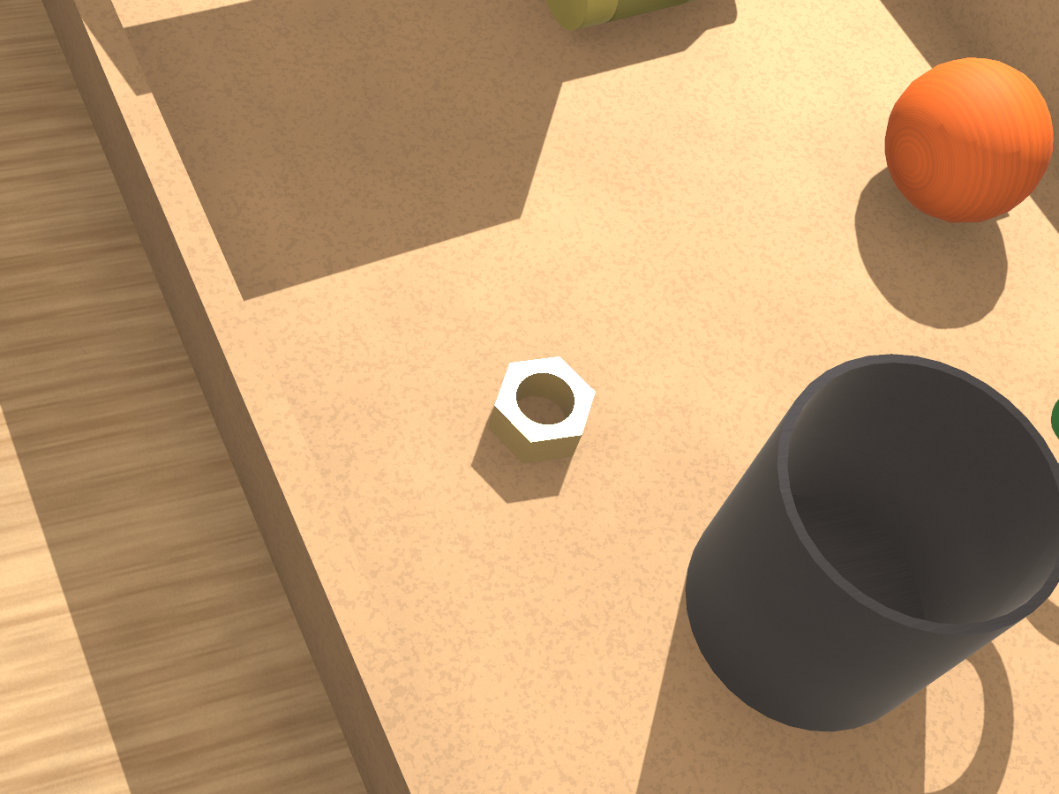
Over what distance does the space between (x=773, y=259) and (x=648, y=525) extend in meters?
0.13

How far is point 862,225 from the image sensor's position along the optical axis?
0.54m

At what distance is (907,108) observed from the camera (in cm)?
51.5

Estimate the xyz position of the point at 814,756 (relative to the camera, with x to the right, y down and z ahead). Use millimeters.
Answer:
(93, 118, 423)

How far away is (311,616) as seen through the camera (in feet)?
1.26

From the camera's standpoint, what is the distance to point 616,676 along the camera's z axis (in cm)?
42.6

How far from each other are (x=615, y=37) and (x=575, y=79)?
0.03 metres

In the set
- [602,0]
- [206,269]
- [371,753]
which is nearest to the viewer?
[371,753]

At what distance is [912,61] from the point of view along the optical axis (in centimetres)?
59.3

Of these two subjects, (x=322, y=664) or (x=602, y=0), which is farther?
(x=602, y=0)

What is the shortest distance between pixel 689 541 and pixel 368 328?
14.0 cm

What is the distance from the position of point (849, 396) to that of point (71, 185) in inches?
11.69

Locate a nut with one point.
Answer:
[552, 387]

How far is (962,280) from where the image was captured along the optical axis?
533 millimetres

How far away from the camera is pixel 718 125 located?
55.4 cm

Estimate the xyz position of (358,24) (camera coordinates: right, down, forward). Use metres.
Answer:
(-0.072, -0.158, 0.549)

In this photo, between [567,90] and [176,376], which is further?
[567,90]

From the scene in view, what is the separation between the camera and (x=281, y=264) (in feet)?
1.59
